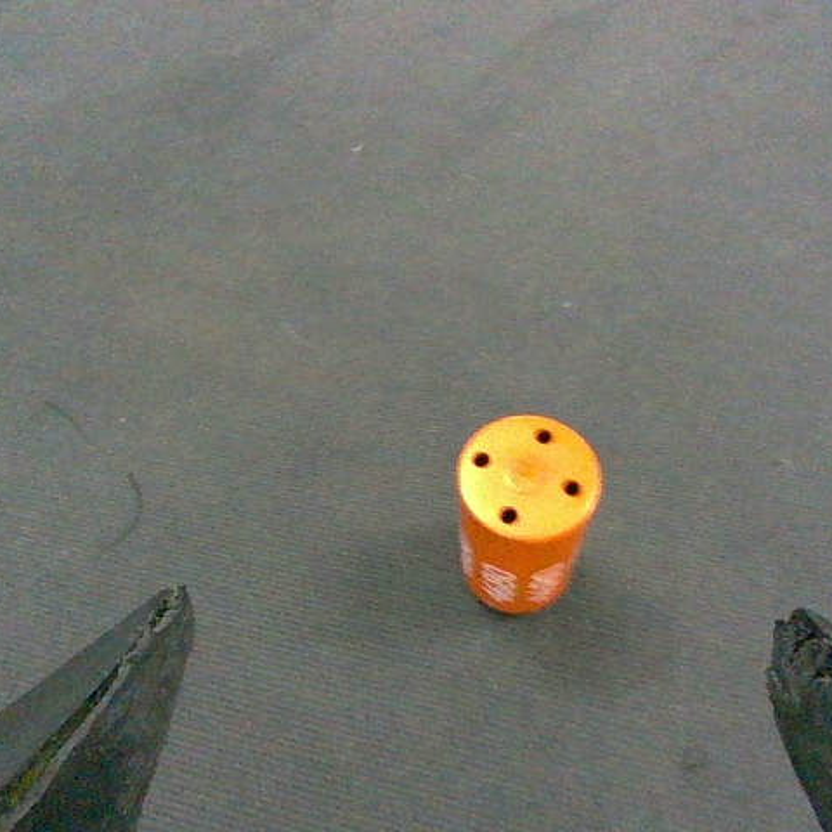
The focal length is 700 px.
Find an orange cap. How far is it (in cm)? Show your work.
Location: (527, 510)
Endpoints: (460, 514), (593, 514)
Apparent span = 593 − 460 = 133 px
Real span ≈ 4.1 cm
Distance = focal length × real span / apparent span = 700 × 4.1 / 133 = 21.6 cm
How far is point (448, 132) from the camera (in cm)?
44.2
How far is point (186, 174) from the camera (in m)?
0.439
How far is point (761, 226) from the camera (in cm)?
37.6
